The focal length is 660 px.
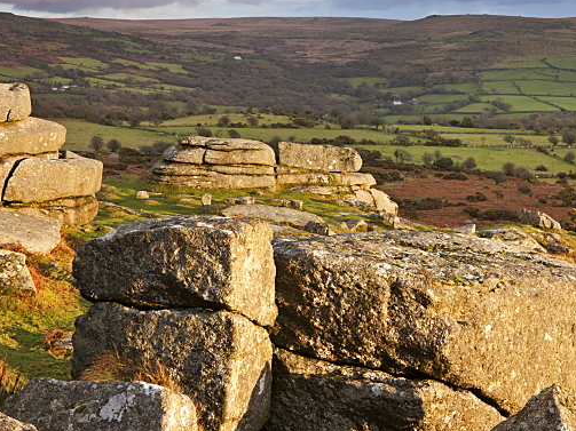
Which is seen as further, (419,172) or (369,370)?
(419,172)

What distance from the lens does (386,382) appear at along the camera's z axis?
29.2 feet

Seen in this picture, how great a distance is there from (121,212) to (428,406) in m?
23.0

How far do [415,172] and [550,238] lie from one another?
36.3 metres

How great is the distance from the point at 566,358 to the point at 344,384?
3.18m

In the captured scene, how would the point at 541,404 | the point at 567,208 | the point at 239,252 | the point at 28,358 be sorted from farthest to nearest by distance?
the point at 567,208
the point at 28,358
the point at 239,252
the point at 541,404

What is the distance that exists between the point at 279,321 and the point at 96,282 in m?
2.73

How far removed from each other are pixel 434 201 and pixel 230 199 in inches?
965

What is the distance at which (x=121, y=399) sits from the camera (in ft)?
25.2

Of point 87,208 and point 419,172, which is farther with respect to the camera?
point 419,172

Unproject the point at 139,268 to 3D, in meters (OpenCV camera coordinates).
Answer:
(-2.08, 0.72, 9.31)

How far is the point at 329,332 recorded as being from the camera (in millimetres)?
9214

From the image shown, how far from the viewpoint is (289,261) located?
30.7ft

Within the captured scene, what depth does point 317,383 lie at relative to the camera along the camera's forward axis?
365 inches

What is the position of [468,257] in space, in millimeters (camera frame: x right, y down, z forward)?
(2703, 619, 9894)

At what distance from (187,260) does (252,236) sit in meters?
0.93

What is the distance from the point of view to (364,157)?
7914cm

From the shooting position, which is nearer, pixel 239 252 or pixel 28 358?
pixel 239 252

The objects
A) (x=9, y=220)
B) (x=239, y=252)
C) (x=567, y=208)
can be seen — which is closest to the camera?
(x=239, y=252)

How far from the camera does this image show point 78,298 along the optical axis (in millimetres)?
17060

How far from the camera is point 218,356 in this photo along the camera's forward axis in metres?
8.76

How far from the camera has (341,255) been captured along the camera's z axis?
30.5ft

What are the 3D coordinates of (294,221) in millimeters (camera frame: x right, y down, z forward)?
(312, 217, 29259)
